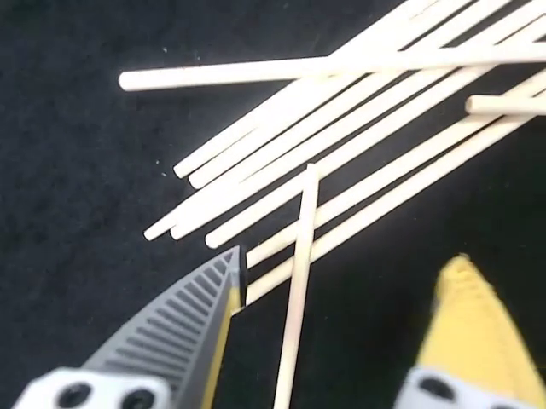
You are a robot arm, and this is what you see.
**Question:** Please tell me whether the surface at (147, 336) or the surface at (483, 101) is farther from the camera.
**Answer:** the surface at (483, 101)

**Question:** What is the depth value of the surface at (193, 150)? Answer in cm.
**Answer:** 13.8 centimeters

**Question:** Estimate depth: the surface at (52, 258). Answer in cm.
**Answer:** 14.5 centimeters

